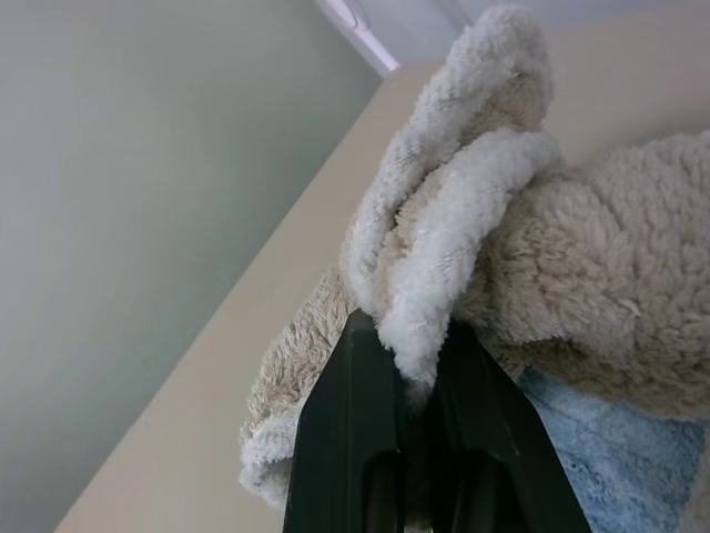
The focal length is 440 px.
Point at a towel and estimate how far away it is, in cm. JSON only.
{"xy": [578, 255], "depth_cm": 6.5}
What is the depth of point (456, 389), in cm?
6.2
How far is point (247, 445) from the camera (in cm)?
8.4
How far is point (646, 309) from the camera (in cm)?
6.2
